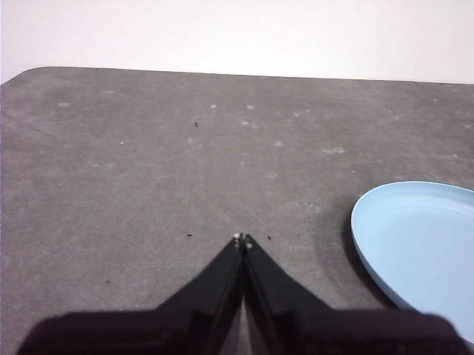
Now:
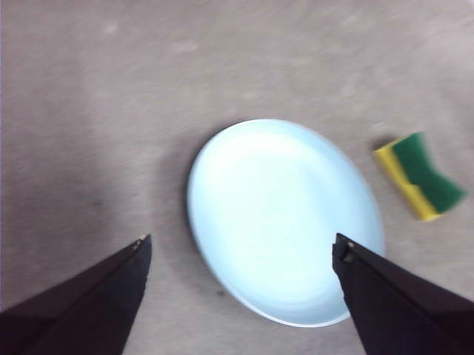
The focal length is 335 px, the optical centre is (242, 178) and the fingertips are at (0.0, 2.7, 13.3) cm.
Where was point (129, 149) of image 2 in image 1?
[293, 206]
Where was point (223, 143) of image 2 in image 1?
[380, 197]
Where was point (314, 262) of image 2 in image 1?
out of view
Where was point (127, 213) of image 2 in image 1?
[292, 247]
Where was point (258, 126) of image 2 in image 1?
[413, 186]
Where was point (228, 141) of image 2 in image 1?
[385, 197]
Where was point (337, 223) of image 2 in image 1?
out of view
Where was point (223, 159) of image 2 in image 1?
[382, 210]
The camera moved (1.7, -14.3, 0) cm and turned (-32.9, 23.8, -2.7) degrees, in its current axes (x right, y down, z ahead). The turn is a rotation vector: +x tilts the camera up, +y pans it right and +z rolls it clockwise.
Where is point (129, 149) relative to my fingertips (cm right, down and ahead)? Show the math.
In image 1: (293, 206)
Lens distortion: small
Without the rotation = (293, 206) rotated by (32.9, -23.8, 2.7) degrees = (148, -7)
Disparity in y = -7 - 149 = -156 px
Pixels from centre = -7 - 178 = -185 px
Depth = (focal length · move down - pixels from centre · move ahead) / disparity = (335 · (-14.3) - (-185) · 0) / (-156) = (-4790.5 - 0) / (-156) = -4790.5 / (-156) = 30.7 cm
Right of the camera = (x - centre x) · depth / focal length = (129 - 242) · 30.7 / 335 = -10.4 cm
Down from the camera = (y - centre y) · depth / focal length = (149 - 178) · 30.7 / 335 = -2.7 cm
Offset = (right, down, depth) - fingertips = (-10.4, -2.7, 30.7) - (0.0, 2.7, 13.3) = (-10.4, -5.4, 17.4) cm
Between the fingers? no
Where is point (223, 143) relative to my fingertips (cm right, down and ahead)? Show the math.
In image 1: (380, 197)
Lens distortion: small
Without the rotation = (380, 197) rotated by (32.9, -23.8, 2.7) degrees = (242, -4)
Disparity in y = -4 - 143 = -147 px
Pixels from centre = -4 - 178 = -182 px
Depth = (focal length · move down - pixels from centre · move ahead) / disparity = (335 · (-14.3) - (-182) · 0) / (-147) = (-4790.5 - 0) / (-147) = -4790.5 / (-147) = 32.6 cm
Right of the camera = (x - centre x) · depth / focal length = (223 - 242) · 32.6 / 335 = -1.8 cm
Down from the camera = (y - centre y) · depth / focal length = (143 - 178) · 32.6 / 335 = -3.4 cm
Offset = (right, down, depth) - fingertips = (-1.8, -3.4, 32.6) - (0.0, 2.7, 13.3) = (-1.8, -6.1, 19.3) cm
Between the fingers? no
